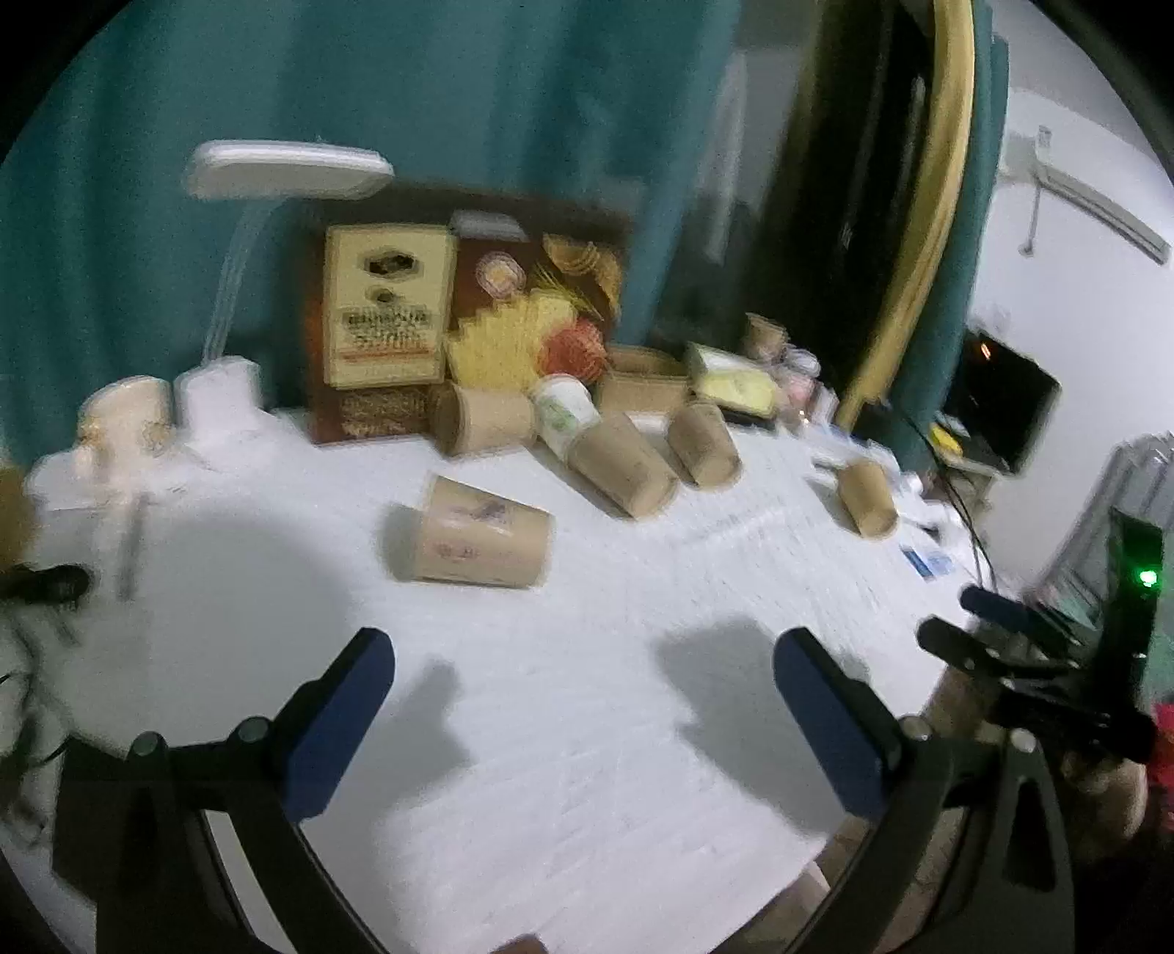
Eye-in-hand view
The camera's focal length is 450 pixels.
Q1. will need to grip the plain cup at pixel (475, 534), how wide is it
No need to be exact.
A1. 59 millimeters.

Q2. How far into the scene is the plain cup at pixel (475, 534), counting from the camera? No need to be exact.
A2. 272 millimeters.

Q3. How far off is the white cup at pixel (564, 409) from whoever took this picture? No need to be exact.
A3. 446 millimeters.

